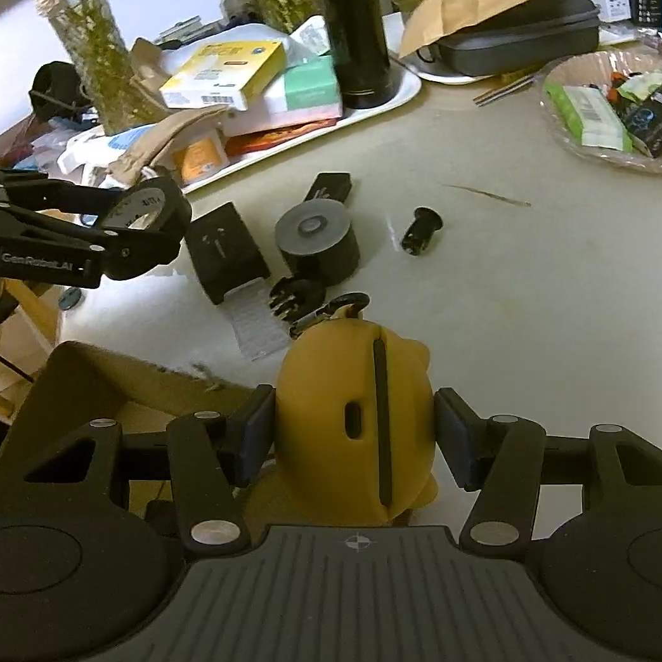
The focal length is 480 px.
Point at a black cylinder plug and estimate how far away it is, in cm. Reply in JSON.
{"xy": [420, 231], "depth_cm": 35.3}
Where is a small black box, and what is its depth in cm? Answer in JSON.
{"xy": [224, 252], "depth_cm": 35.7}
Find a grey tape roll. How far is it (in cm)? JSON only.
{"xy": [316, 240], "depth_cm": 33.5}
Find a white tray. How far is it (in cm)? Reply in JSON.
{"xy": [404, 94], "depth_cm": 51.4}
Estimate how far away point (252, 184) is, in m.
0.471
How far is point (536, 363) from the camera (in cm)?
28.0
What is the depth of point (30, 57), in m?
0.827
